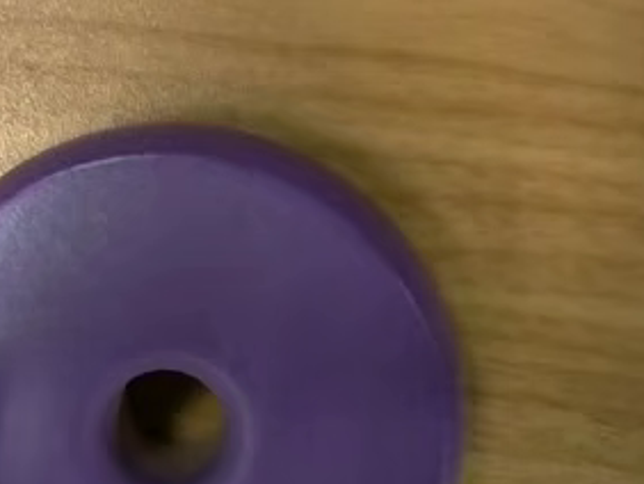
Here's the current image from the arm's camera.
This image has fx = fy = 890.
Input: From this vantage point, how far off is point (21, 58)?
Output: 12.2 centimetres
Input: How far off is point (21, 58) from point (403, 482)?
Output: 7.7 centimetres
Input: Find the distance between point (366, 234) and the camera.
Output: 10.9 centimetres
